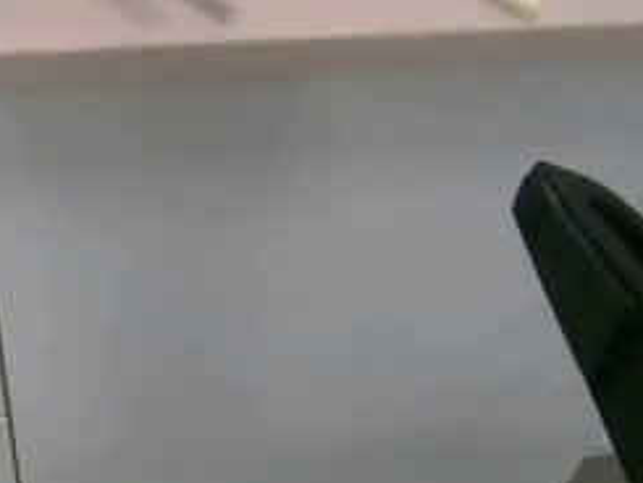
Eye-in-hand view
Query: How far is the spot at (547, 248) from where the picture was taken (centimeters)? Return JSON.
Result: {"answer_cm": 13.1}
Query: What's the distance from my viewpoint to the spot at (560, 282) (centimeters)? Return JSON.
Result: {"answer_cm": 12.8}
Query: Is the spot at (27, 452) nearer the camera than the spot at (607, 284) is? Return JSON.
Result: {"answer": false}
